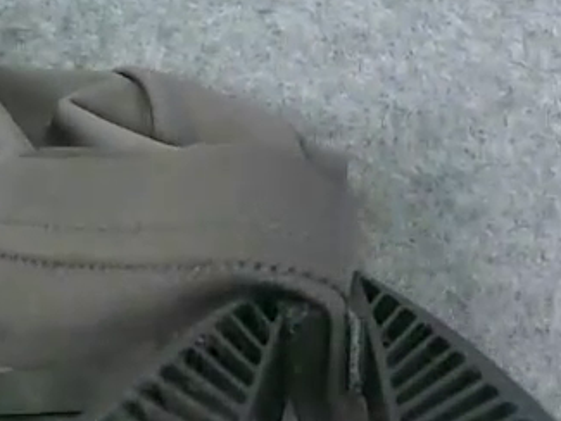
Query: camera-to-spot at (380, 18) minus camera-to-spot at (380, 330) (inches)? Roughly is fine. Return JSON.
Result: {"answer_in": 8}
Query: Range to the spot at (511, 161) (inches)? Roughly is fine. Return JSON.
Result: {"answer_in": 13}
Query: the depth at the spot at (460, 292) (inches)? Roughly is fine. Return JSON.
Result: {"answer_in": 12}
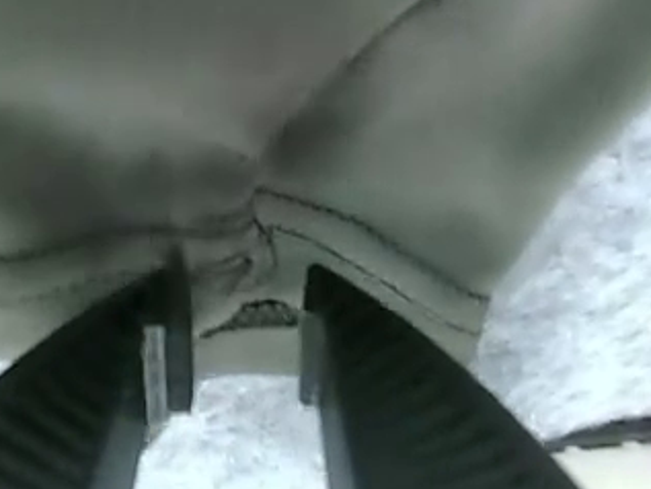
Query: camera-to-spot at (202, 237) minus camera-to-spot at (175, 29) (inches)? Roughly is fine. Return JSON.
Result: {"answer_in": 1}
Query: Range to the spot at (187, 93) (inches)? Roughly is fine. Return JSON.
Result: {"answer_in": 5}
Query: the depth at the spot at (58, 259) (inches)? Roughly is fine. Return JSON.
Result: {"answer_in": 5}
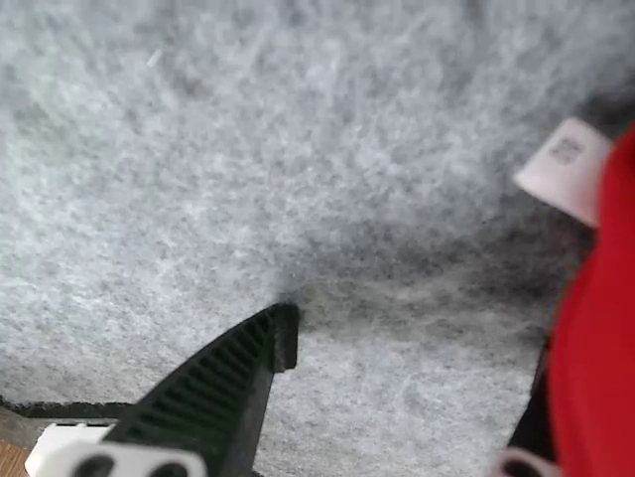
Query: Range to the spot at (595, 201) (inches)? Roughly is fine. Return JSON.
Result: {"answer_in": 3}
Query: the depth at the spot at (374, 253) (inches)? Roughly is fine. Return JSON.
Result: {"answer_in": 4}
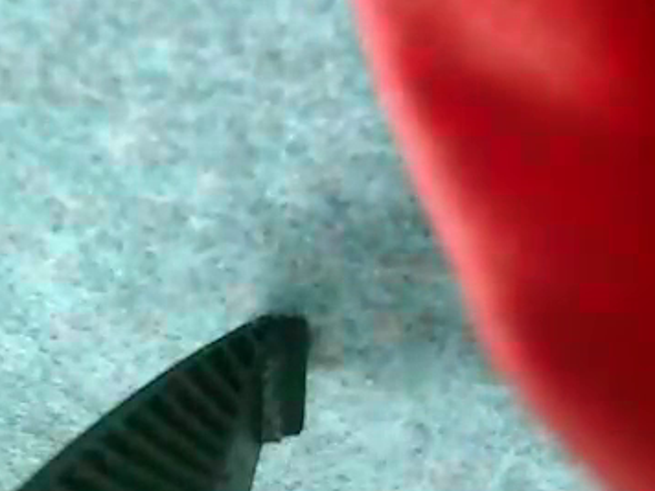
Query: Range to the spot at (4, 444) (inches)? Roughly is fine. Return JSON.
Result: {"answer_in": 6}
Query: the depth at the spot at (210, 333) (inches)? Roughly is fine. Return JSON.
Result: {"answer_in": 4}
